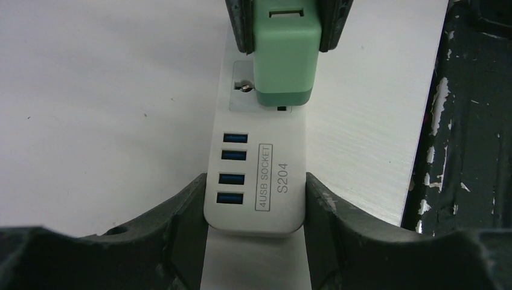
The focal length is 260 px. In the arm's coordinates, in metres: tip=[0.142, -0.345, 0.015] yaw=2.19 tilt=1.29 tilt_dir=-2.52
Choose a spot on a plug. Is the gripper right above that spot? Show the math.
Plug: pixel (282, 57)
Going straight down, the gripper lands at: (256, 178)
Gap right in the image ≈ 0.014 m
Gap up in the image ≈ 0.028 m
Image right, in the arm's axes = (cos(yaw), sin(yaw)) = (cos(2.19), sin(2.19)) = (-0.580, 0.814)
Image up, in the arm's axes = (-sin(yaw), cos(yaw)) = (-0.814, -0.580)
Move = gap right · image right + gap up · image up = 0.014 · (-0.580, 0.814) + 0.028 · (-0.814, -0.580) = (-0.031, -0.005) m
Target = tip + move = (0.142, -0.345) + (-0.031, -0.005) = (0.111, -0.350) m
Length of the move = √((-0.031)² + (-0.005)²) = 0.031 m
Lined up (within 0.02 m)? 0.031 ≥ 0.02, so no
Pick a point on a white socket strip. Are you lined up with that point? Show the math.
White socket strip: pixel (284, 151)
Going straight down, the gripper lands at: (256, 178)
Gap right in the image ≈ 0.016 m
Gap up in the image ≈ 0.007 m
Image right, in the arm's axes = (cos(yaw), sin(yaw)) = (cos(2.19), sin(2.19)) = (-0.580, 0.814)
Image up, in the arm's axes = (-sin(yaw), cos(yaw)) = (-0.814, -0.580)
Move = gap right · image right + gap up · image up = 0.016 · (-0.580, 0.814) + 0.007 · (-0.814, -0.580) = (-0.015, 0.009) m
Target = tip + move = (0.142, -0.345) + (-0.015, 0.009) = (0.127, -0.336) m
Length of the move = √((-0.015)² + 0.009²) = 0.017 m
Lined up (within 0.02 m)? 0.017 < 0.02, so yes
